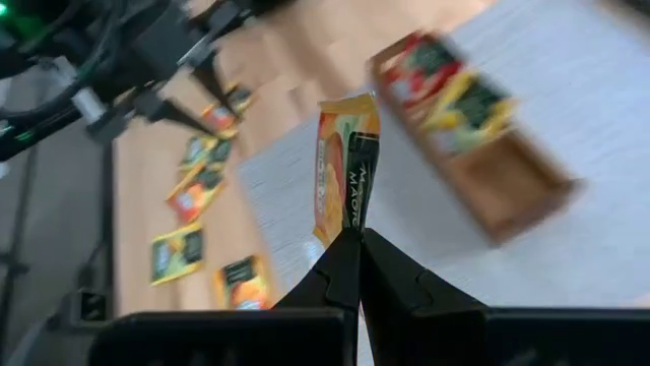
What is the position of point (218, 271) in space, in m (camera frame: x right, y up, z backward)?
(-0.135, -0.107, -0.397)

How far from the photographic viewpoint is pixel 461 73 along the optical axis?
0.34 meters

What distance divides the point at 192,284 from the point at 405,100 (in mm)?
336

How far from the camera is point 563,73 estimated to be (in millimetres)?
372

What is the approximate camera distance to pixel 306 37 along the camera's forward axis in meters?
0.54

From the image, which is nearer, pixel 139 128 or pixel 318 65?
pixel 318 65

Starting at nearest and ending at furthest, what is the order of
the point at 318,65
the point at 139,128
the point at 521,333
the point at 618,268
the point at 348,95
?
1. the point at 521,333
2. the point at 618,268
3. the point at 348,95
4. the point at 318,65
5. the point at 139,128

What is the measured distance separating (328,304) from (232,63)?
58.9 centimetres

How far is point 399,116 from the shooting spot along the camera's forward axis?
39.2cm

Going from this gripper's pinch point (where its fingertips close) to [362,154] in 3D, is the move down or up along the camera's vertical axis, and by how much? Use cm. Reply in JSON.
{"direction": "up", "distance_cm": 2.8}

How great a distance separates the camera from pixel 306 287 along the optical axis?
0.216 feet

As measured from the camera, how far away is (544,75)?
0.38m

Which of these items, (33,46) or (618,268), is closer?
(33,46)

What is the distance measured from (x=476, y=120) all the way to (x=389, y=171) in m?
0.11

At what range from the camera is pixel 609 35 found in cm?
37.4

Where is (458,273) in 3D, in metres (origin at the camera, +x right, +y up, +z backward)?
(0.123, -0.087, -0.315)

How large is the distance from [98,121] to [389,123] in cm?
30.6

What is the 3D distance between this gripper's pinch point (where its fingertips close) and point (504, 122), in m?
0.26

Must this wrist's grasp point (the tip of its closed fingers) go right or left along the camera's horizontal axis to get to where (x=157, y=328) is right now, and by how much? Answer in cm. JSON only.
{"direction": "left", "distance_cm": 2.9}

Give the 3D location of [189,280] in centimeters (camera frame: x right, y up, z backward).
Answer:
(-17.5, -12.0, -40.7)

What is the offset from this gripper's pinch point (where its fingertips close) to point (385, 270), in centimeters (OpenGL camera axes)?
(0.2, -0.1, 3.5)

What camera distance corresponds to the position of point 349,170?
0.11 metres

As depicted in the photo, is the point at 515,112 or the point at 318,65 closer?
the point at 515,112

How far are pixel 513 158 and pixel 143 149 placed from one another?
541 millimetres

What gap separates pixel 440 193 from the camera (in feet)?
1.17

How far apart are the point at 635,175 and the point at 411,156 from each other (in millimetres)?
207

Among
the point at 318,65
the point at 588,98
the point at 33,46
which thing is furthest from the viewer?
the point at 318,65
